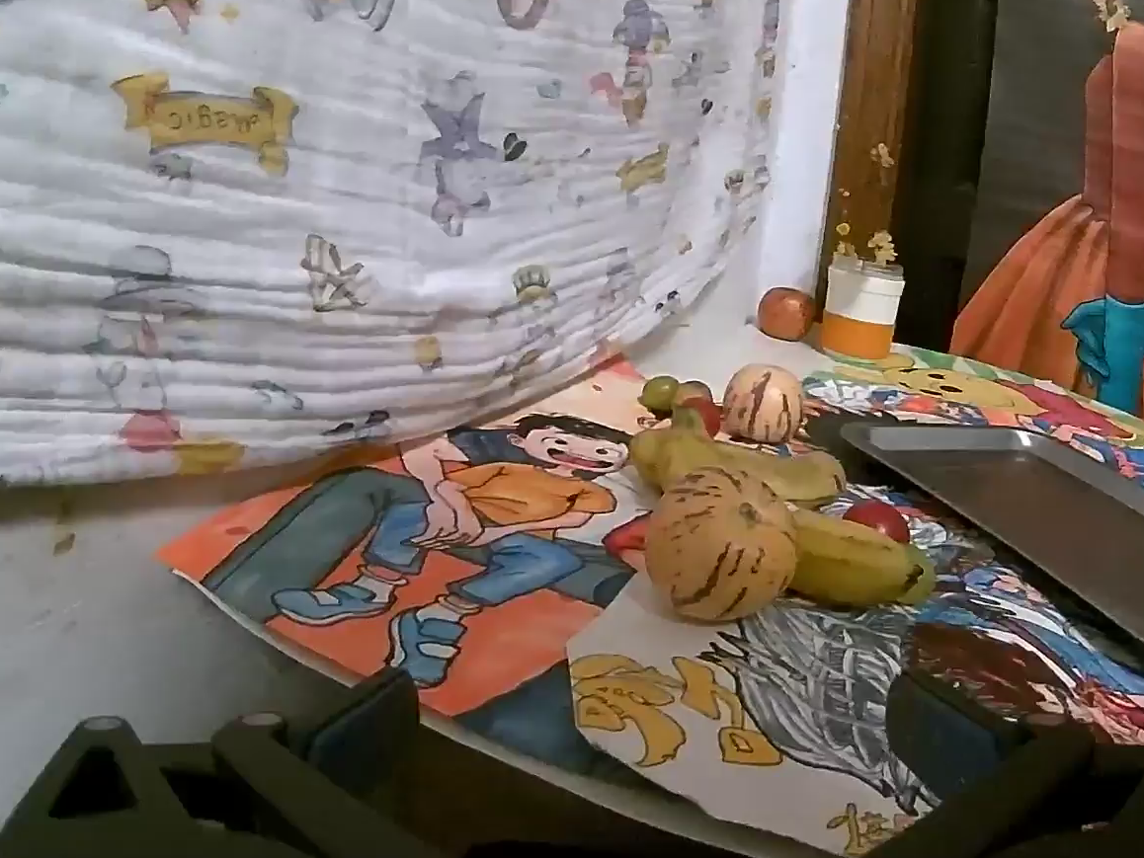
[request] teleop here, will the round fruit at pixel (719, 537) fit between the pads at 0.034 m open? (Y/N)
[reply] N.
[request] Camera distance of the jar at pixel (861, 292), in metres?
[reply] 0.716 m.
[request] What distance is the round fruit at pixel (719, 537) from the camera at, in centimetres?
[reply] 23.2 cm.
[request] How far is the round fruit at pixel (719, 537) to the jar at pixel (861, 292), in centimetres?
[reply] 56.9 cm.
